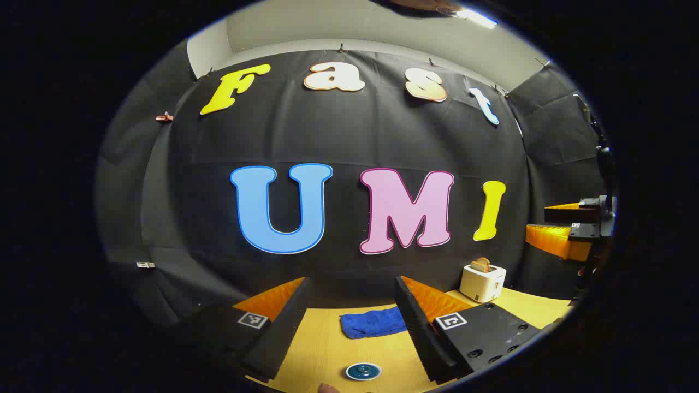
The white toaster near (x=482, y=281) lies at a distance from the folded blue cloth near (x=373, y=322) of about 0.436 m.
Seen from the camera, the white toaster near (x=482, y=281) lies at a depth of 0.428 m.
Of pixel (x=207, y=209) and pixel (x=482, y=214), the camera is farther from pixel (x=482, y=214).
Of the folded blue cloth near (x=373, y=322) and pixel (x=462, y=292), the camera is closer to the folded blue cloth near (x=373, y=322).
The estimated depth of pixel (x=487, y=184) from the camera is 0.527 m.
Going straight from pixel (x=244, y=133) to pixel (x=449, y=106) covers 0.806 m.
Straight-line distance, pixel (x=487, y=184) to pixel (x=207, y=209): 1.040 m.
